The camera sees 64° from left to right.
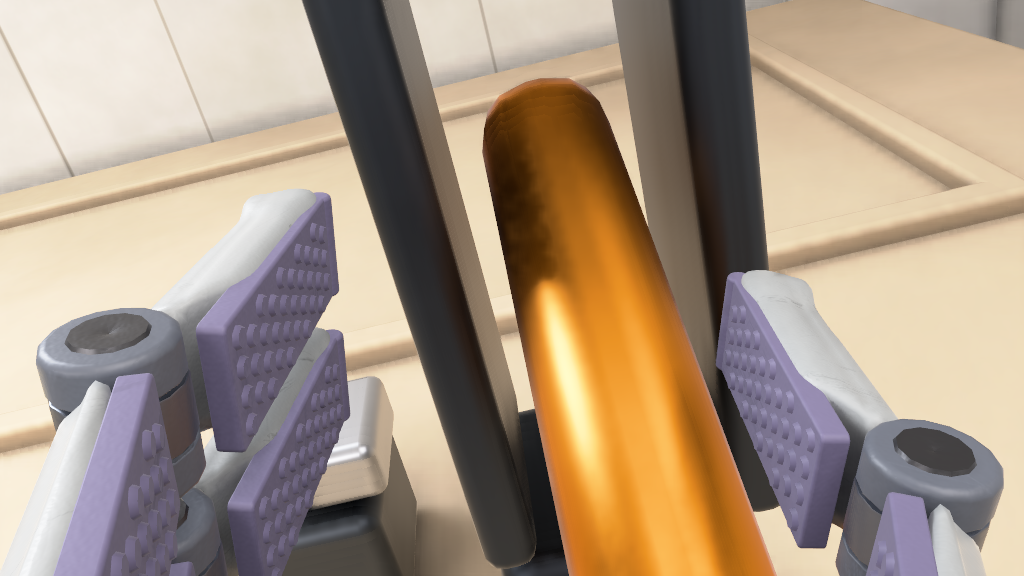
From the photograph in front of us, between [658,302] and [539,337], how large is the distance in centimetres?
2.5

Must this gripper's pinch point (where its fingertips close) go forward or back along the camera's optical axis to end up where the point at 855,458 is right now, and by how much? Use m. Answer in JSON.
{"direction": "back", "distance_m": 0.027}

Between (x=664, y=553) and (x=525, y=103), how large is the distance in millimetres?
116

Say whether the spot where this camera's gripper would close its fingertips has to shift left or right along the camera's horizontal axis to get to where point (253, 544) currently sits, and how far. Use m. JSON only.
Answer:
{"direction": "left", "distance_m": 0.037}

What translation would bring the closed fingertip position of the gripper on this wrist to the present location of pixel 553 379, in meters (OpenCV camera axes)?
(0.005, 0.006, 0.024)

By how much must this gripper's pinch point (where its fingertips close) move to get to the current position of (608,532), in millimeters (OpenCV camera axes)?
(13, 28, 1)

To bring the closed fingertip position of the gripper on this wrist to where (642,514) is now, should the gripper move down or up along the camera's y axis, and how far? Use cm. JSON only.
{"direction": "down", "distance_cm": 2.5}

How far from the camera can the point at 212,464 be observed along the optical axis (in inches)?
4.47

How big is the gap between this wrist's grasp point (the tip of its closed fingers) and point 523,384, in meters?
0.349

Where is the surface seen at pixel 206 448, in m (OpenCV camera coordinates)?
(-0.044, 0.023, 0.118)

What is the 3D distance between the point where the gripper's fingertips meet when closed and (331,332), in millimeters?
38

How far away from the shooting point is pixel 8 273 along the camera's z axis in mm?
876

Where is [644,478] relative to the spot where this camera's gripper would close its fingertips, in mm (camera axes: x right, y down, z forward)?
(19, 20, 4)

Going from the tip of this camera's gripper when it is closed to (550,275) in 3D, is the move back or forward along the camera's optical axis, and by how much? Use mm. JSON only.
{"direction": "forward", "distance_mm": 36}

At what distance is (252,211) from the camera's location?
0.128 meters

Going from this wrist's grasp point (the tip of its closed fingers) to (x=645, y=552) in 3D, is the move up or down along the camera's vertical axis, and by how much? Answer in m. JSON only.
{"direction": "down", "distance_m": 0.030}

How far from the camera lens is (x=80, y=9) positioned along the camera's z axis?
1148 millimetres

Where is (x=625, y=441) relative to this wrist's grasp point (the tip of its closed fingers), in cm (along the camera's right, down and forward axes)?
(1.7, 1.5, 0.9)

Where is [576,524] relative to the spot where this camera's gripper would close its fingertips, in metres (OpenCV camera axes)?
(0.008, 0.029, 0.008)

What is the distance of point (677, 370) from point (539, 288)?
3.4 centimetres
